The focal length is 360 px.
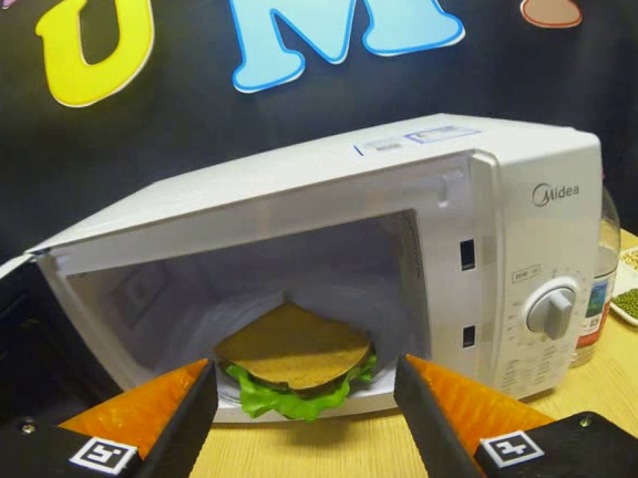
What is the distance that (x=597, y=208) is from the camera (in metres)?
0.152

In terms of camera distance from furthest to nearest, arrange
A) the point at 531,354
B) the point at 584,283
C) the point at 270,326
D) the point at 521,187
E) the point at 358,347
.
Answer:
the point at 270,326
the point at 358,347
the point at 531,354
the point at 584,283
the point at 521,187

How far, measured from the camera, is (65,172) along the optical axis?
57.3 cm

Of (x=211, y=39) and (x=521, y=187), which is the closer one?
(x=521, y=187)

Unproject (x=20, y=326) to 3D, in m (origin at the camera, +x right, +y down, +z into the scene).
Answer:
(-0.198, 0.071, 0.175)

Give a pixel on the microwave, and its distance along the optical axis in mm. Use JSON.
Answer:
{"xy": [541, 252], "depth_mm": 165}

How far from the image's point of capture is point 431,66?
1.459ft

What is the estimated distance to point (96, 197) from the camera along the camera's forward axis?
59.0 cm

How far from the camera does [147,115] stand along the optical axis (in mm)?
524

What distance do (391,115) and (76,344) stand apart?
1.610 ft

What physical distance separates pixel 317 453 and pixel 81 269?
9.36 inches

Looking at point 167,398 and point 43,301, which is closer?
point 167,398

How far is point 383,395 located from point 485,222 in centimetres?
17.7

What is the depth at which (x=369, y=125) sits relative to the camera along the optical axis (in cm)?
49.3

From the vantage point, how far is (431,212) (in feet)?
0.556

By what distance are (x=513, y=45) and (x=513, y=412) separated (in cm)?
55.4

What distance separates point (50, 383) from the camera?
7.40 inches

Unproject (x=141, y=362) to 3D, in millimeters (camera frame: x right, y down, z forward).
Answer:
(-158, 129, 281)

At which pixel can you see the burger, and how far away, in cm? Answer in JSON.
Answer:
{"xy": [296, 360], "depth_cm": 26.0}
